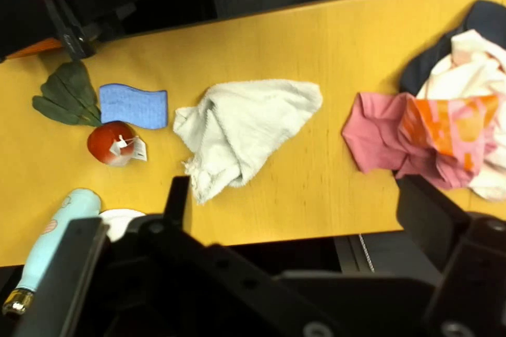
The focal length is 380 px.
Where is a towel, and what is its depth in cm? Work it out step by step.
Location: (253, 113)
Edge pixels: (192, 152), (320, 94)
Apparent span = sqrt((320 - 192)**2 + (152 - 94)**2) = 141 px
Actual span ~ 23.4 cm
Distance from the camera = focal length * actual span / apparent span = 380 * 23.4 / 141 = 63.1 cm
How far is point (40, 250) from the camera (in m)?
0.662
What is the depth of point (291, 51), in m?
0.596
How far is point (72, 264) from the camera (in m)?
0.096
